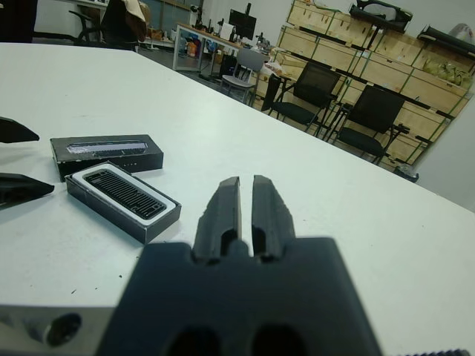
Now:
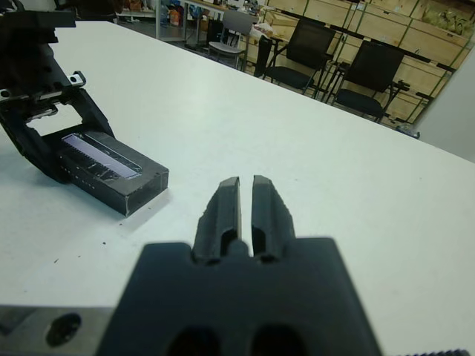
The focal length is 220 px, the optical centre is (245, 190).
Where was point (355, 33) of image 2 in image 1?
[359, 78]
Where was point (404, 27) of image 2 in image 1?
[406, 76]
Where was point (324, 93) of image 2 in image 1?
[327, 129]
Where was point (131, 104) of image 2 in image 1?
[158, 144]
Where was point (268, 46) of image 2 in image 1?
[277, 83]
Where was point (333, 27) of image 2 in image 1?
[338, 70]
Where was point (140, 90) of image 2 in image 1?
[166, 128]
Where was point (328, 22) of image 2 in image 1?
[334, 66]
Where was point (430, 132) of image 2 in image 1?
[428, 174]
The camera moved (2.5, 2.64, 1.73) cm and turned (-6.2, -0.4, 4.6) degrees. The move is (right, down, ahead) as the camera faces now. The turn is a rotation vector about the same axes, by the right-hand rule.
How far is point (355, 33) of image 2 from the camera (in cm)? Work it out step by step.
In image 1: (359, 78)
Lens distortion: small
Without the rotation = (359, 78) rotated by (6.2, 0.4, -4.6) degrees = (358, 36)
Parallax in x = 358 - 355 = 3 px, too small to triangulate
Depth ~ 222.3 cm
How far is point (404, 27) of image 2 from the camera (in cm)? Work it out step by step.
In image 1: (406, 76)
Lens distortion: too large to triangulate
Depth ~ 200.8 cm
